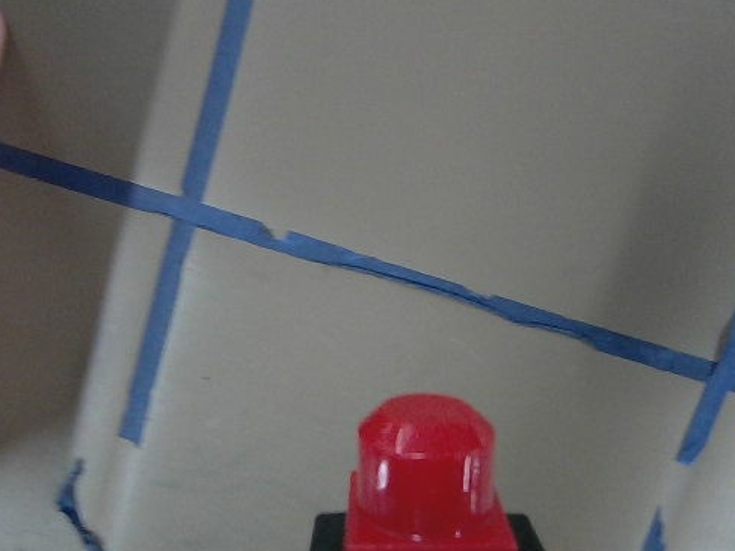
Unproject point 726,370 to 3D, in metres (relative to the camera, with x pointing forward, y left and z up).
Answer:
(0.296, -0.153, -0.040)

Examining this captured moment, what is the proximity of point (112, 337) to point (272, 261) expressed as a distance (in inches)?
2.96

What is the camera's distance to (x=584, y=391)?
29.7cm

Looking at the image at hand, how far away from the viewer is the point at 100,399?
0.30m

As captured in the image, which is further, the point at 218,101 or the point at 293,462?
the point at 293,462

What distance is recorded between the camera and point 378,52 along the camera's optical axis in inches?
10.85

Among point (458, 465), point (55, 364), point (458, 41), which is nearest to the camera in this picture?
point (458, 465)

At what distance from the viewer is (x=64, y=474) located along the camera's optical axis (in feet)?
0.99

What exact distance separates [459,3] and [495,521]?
204 millimetres

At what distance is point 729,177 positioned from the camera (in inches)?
11.14

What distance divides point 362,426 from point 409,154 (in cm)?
16.0

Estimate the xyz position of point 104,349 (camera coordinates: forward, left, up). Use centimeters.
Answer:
(29.4, 11.1, -3.1)

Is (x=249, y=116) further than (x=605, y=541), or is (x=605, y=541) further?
(x=605, y=541)

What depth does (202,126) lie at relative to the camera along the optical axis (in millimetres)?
280

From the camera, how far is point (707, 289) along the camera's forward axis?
290 millimetres

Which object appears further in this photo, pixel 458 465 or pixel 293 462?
pixel 293 462

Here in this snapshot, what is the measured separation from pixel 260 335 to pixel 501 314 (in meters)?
0.10

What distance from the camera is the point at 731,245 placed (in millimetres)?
287

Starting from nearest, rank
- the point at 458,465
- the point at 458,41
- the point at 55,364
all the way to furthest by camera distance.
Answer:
the point at 458,465 < the point at 458,41 < the point at 55,364

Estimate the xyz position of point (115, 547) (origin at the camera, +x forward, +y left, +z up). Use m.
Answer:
(0.307, 0.113, -0.121)

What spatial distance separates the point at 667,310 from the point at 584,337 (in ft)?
0.12

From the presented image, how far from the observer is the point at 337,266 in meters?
0.29

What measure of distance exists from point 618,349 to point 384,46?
15.7cm
